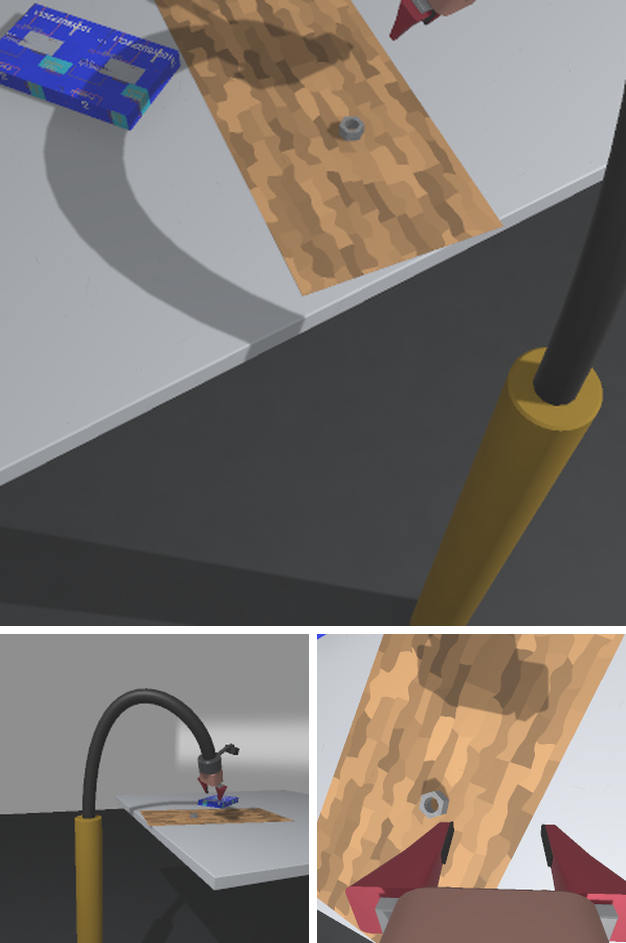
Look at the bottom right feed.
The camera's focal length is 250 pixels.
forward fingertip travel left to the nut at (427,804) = 10.0 cm
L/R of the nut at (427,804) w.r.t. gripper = left
